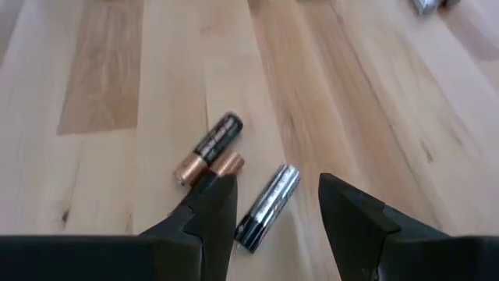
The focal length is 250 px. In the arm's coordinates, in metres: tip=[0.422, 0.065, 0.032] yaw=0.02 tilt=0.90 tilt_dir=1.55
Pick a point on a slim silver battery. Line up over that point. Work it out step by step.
Slim silver battery: pixel (257, 222)
Spot straight below the gripper: (272, 201)
Gap right in the image ≈ -0.008 m
Gap up in the image ≈ -0.011 m
Image right, in the arm's axes = (cos(yaw), sin(yaw)) = (cos(0.02), sin(0.02)) = (1.000, 0.020)
Image up, in the arm's axes = (-sin(yaw), cos(yaw)) = (-0.020, 1.000)
Move = gap right · image right + gap up · image up = -0.008 · (1.000, 0.020) + (-0.011) · (-0.020, 1.000) = (-0.008, -0.011) m
New position = tip + move = (0.422, 0.065) + (-0.008, -0.011) = (0.414, 0.054) m
Distance to move = √((-0.008)² + (-0.011)²) = 0.014 m
Lined up already (within 0.02 m)? 0.014 < 0.02, so yes
